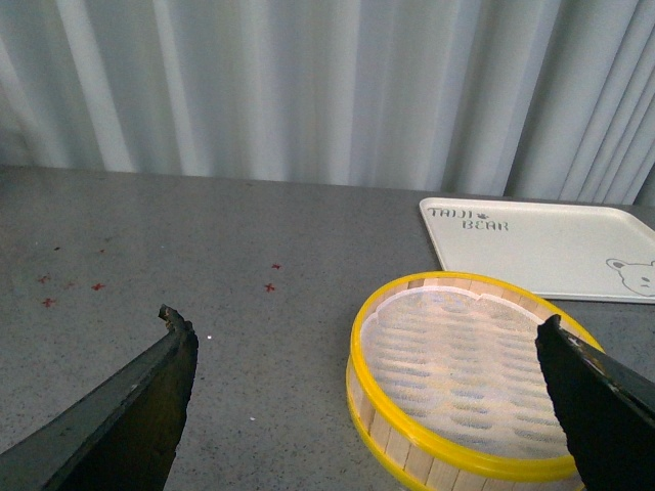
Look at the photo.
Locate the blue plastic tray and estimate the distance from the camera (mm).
I can't spot any blue plastic tray.

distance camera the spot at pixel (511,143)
About 723 mm

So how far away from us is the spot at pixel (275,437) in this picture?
About 330 mm

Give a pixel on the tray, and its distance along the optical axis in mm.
(553,247), 615 mm

